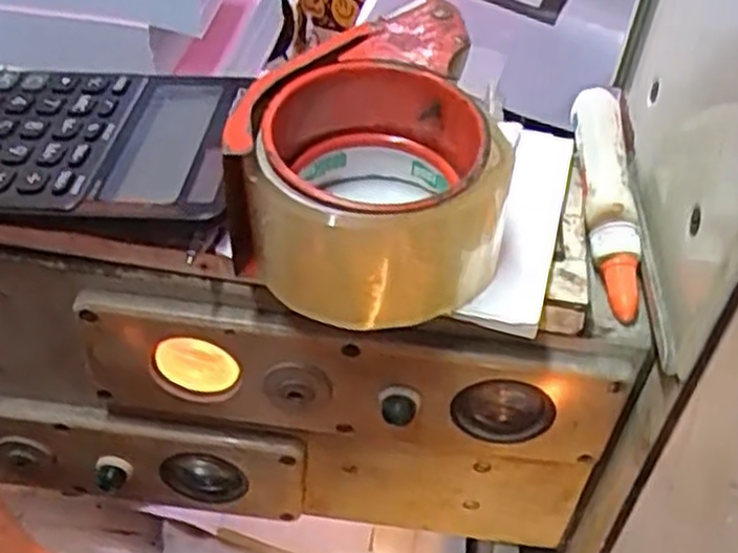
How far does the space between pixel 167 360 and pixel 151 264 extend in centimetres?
4.8

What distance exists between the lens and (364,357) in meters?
0.339

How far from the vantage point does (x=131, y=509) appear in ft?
1.763

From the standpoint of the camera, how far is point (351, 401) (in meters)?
0.359

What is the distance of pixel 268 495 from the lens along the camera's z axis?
42.1 centimetres

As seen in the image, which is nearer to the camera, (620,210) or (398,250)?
(398,250)

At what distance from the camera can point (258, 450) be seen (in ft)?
1.301

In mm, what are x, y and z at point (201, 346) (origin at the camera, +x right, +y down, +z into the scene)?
(-71, 30, 348)

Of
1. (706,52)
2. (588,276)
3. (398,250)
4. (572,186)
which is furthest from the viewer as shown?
(706,52)

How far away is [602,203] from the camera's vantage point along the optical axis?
0.341 meters

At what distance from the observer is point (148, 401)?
1.240 ft

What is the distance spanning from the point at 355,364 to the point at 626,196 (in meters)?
0.133

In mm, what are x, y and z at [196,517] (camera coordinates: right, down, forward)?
(-111, 155, 526)

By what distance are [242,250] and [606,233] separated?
15.4 centimetres

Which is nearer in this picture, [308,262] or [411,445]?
[308,262]

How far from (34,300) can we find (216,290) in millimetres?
83

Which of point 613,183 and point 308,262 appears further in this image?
point 613,183

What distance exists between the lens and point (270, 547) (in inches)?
20.49

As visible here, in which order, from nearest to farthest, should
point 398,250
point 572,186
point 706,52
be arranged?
point 398,250, point 572,186, point 706,52

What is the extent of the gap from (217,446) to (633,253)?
21.5cm

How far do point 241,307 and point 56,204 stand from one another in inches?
3.24

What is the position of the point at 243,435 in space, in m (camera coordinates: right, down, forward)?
(-0.060, 0.077, 0.395)

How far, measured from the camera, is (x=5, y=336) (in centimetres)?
37.4
